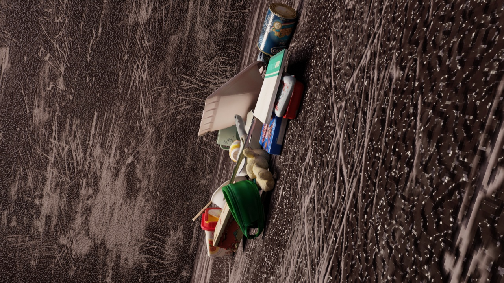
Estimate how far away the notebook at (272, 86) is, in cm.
79.6
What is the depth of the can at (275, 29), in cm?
91.2
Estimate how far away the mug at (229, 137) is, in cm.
138.8
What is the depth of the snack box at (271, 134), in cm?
82.2
